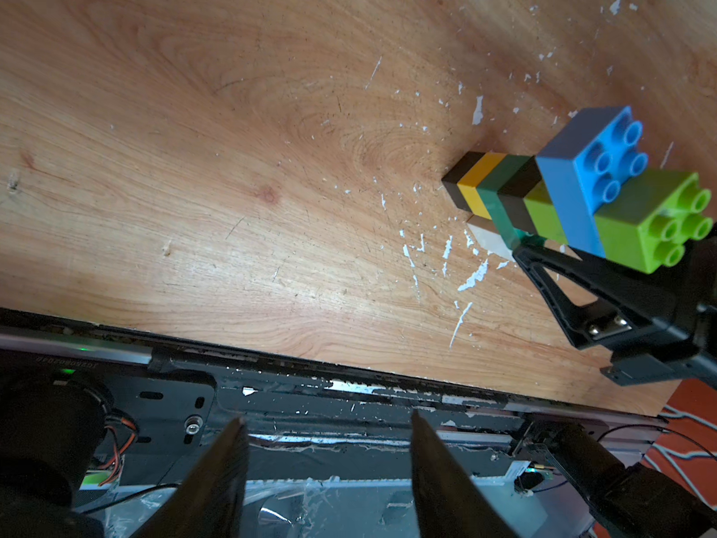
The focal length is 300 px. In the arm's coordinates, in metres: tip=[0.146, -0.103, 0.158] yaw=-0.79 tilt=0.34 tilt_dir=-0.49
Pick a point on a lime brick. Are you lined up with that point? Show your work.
Lime brick: at (646, 225)
Where the gripper would land: (261, 262)
Gap right in the image ≈ 0.151 m
Gap up in the image ≈ 0.047 m
Image right, in the arm's axes = (cos(yaw), sin(yaw)) = (cos(-0.79), sin(-0.79)) = (0.704, -0.710)
Image up, in the arm's axes = (-sin(yaw), cos(yaw)) = (0.710, 0.704)
Move = gap right · image right + gap up · image up = 0.151 · (0.704, -0.710) + 0.047 · (0.710, 0.704) = (0.140, -0.074) m
Target = tip + move = (0.146, -0.103) + (0.140, -0.074) = (0.286, -0.177) m
Length of the move = √(0.140² + (-0.074)²) = 0.158 m
Lined up (within 0.02 m)? 0.158 ≥ 0.02, so no
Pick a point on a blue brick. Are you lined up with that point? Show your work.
Blue brick: at (592, 158)
Where the gripper would land: (261, 262)
Gap right in the image ≈ 0.137 m
Gap up in the image ≈ 0.073 m
Image right, in the arm's axes = (cos(yaw), sin(yaw)) = (cos(-0.79), sin(-0.79)) = (0.704, -0.710)
Image up, in the arm's axes = (-sin(yaw), cos(yaw)) = (0.710, 0.704)
Move = gap right · image right + gap up · image up = 0.137 · (0.704, -0.710) + 0.073 · (0.710, 0.704) = (0.148, -0.046) m
Target = tip + move = (0.146, -0.103) + (0.148, -0.046) = (0.294, -0.149) m
Length of the move = √(0.148² + (-0.046)²) = 0.155 m
Lined up (within 0.02 m)? 0.155 ≥ 0.02, so no
